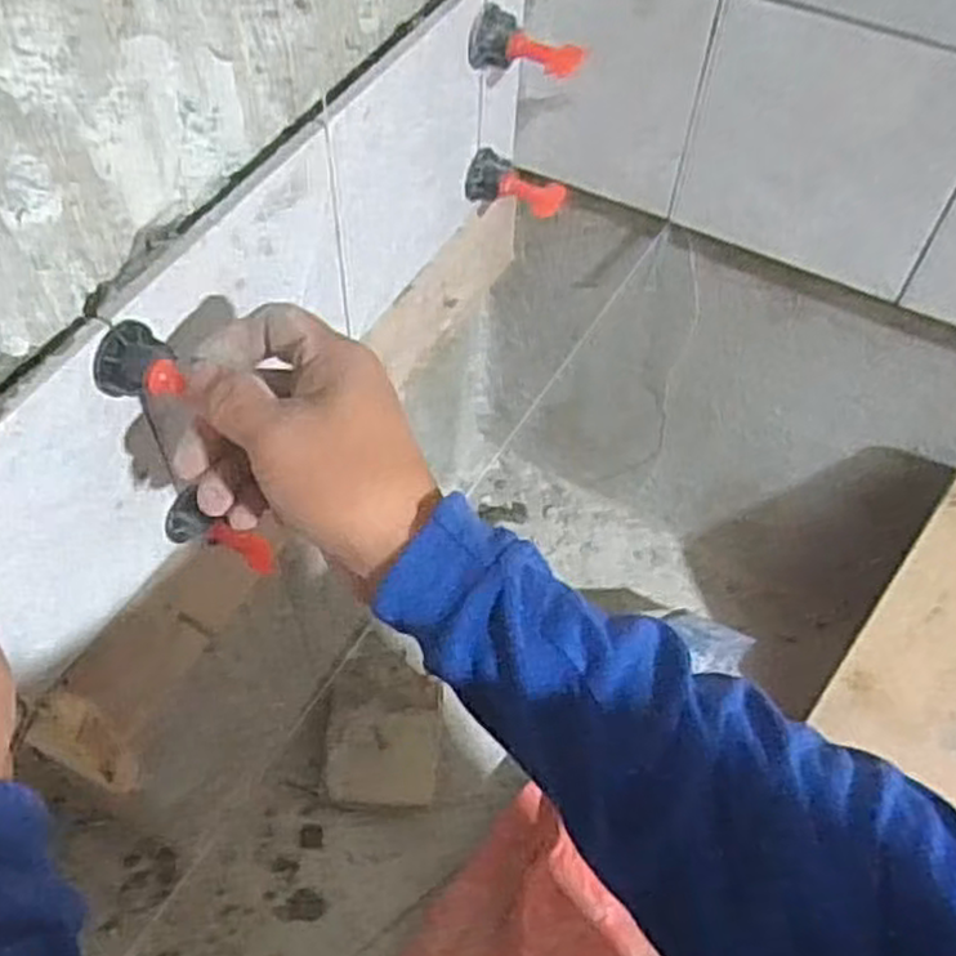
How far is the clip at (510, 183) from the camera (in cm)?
60.1
